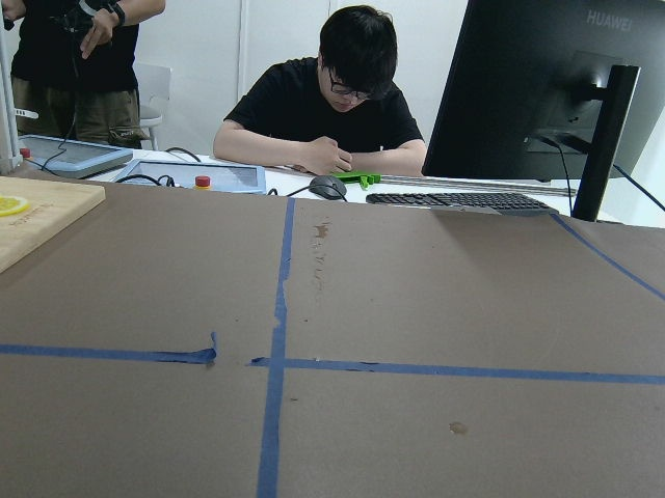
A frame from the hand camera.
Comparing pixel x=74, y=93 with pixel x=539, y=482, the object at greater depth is pixel x=74, y=93.
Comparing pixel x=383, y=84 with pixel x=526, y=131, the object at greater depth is pixel x=383, y=84.
